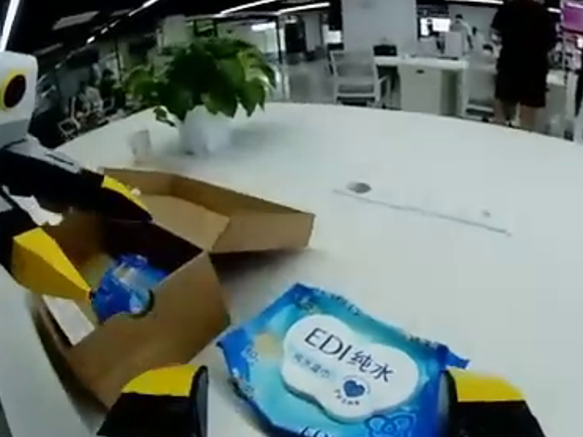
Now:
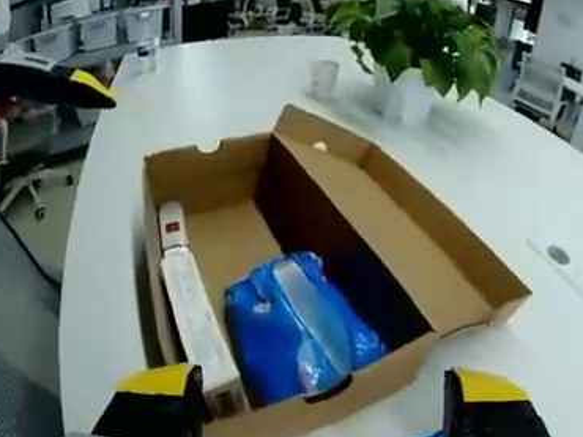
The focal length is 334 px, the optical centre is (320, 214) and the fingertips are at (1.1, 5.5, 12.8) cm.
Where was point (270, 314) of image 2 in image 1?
[113, 296]
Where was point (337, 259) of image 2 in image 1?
[163, 256]
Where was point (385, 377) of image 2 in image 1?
[191, 295]
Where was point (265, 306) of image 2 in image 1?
[111, 294]
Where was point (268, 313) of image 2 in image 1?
[112, 296]
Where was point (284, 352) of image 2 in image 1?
[124, 310]
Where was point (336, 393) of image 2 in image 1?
[149, 310]
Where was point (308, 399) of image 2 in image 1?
[132, 318]
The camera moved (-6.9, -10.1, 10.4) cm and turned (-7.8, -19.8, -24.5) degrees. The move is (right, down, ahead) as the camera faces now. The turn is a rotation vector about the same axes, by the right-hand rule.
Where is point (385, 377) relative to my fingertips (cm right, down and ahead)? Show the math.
In image 1: (191, 295)
Lens distortion: too large to triangulate
Estimated depth ≈ 18.9 cm
Right of the camera ≈ 4.0 cm
Down from the camera ≈ 10.2 cm
Offset = (right, down, depth) - fingertips = (4.0, 10.2, 18.9) - (1.1, 5.5, 12.8) = (2.9, 4.7, 6.1) cm
Is that point where the fingertips would close? no
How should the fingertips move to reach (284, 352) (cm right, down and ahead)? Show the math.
In image 1: (124, 310)
Lens distortion: large, but it has little effect on this depth
Corrected for the turn = (124, 310) rotated by (7.8, 19.8, 24.5) degrees = (247, 200)
Parallax in y = 200 - 352 = -152 px
Pixels from centre = 200 - 214 = -14 px
Depth = (focal length * move down - pixels from centre * move ahead) / parallax = (334 * (-10.1) - (-14) * 10.4) / (-152) = (-3373.4 - (-145.6)) / (-152) = -3227.8 / (-152) = 21.2 cm
Right of the camera ≈ -2.5 cm
Down from the camera ≈ 9.4 cm
Offset = (right, down, depth) - fingertips = (-2.5, 9.4, 21.2) - (1.1, 5.5, 12.8) = (-3.6, 3.9, 8.4) cm
Is that point where the fingertips would close? no
